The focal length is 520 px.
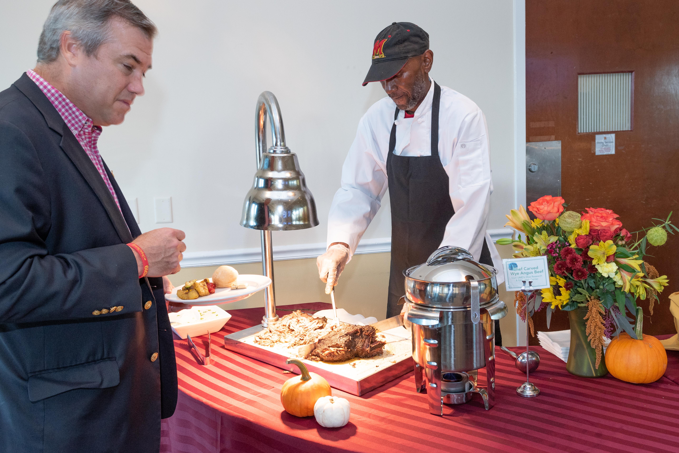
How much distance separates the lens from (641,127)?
10.5 ft

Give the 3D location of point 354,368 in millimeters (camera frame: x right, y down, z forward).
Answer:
(42, 402, 1459)

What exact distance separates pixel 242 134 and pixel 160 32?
2.17 feet

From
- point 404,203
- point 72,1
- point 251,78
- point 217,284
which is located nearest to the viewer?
point 72,1

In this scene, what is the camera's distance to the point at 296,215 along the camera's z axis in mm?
1632

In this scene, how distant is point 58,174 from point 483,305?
1011 mm

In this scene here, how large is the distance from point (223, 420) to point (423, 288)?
0.62m

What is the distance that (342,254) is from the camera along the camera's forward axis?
2.09 m

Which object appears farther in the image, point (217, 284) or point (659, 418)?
point (217, 284)

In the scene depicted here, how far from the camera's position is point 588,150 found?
3184 millimetres

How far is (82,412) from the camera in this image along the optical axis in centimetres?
108

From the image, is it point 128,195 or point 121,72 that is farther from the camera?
point 128,195

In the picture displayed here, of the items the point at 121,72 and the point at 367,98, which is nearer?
the point at 121,72

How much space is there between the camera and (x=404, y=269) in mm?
2512

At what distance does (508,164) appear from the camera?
126 inches

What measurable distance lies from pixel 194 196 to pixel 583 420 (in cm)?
222

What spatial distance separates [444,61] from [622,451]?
2.45 m

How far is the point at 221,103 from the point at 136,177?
602 mm

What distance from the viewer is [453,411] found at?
129cm

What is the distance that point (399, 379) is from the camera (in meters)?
1.48

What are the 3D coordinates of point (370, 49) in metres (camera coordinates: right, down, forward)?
(0.18, -1.01, 2.95)

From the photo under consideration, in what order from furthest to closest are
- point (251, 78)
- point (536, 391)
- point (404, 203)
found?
1. point (251, 78)
2. point (404, 203)
3. point (536, 391)

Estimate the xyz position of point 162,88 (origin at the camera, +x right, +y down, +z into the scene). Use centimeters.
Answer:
(-93, -73, 273)
